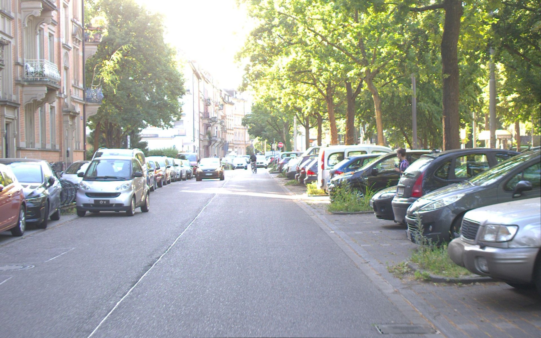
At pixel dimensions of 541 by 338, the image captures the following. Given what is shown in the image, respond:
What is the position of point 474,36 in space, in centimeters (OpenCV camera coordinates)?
(567, -352, 2657)

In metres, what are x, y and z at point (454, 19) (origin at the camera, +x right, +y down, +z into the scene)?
(5.76, -4.50, 29.96)

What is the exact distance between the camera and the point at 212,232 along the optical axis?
19.0 meters

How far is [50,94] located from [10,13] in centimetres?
441

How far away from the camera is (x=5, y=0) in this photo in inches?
1513

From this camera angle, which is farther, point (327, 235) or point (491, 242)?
point (327, 235)

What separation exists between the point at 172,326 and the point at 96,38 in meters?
51.4

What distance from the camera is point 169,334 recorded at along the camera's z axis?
27.0 ft

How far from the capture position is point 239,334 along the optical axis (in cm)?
829

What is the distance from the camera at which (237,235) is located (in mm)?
18310

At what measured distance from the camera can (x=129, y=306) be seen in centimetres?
972

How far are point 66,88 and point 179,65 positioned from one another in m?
35.7

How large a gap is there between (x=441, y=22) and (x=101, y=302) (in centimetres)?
2105

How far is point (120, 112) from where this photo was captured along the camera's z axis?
68.0m

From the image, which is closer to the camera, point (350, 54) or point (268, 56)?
point (350, 54)

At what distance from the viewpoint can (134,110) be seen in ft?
228

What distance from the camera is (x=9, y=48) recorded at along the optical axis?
115 ft

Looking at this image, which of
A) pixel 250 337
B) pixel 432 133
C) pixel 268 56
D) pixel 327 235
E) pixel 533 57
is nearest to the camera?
pixel 250 337

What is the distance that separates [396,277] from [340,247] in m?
4.09

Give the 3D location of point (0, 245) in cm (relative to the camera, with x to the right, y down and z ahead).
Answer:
(-461, 136, 1657)

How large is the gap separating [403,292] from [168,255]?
5.16 meters

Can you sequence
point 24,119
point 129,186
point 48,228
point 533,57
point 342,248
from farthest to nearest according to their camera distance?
point 24,119 > point 533,57 > point 129,186 > point 48,228 > point 342,248

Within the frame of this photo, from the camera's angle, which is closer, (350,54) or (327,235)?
(327,235)
